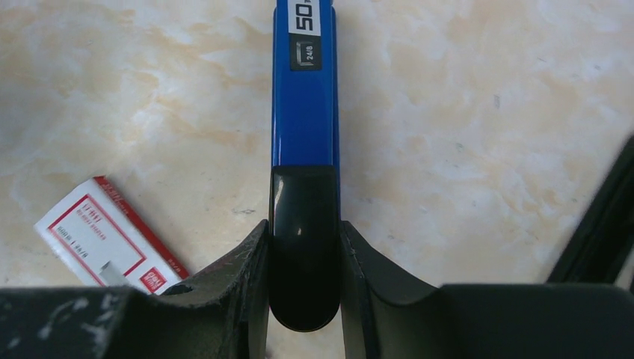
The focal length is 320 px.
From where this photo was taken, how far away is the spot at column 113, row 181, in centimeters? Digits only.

17.0

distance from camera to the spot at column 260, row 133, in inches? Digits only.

6.7

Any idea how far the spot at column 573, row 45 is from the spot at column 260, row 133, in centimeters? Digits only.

17.2

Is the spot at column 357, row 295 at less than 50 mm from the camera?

Nope.

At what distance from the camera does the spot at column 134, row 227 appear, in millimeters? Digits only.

158

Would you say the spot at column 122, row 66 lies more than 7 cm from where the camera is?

Yep.

